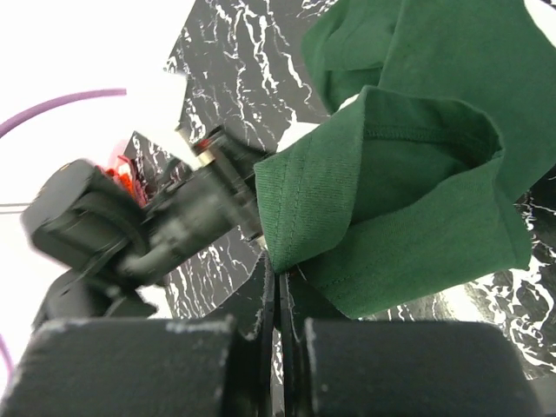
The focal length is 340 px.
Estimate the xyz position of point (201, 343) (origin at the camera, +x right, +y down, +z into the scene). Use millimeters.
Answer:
(-8, 13, 33)

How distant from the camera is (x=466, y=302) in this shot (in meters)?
0.32

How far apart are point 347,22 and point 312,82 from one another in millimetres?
89

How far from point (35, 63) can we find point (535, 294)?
31.19 inches

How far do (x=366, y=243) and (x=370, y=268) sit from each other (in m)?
0.01

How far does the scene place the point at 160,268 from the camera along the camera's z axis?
280 mm

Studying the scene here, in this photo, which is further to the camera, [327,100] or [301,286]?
[327,100]

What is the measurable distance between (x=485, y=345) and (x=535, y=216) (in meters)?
0.31

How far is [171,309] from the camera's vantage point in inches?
30.13

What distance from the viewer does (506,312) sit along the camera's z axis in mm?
295

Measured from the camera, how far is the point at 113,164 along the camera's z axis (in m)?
0.94

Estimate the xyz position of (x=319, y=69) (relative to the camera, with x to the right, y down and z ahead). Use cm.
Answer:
(4.4, -16.6, 39.3)

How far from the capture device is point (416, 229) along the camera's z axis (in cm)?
14.6

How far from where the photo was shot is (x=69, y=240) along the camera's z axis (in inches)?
9.16

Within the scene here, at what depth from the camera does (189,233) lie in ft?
0.89

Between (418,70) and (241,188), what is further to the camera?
(418,70)

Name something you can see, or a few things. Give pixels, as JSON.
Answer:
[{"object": "stitched green hem", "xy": [383, 217]}]

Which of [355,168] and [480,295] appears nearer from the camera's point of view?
[355,168]
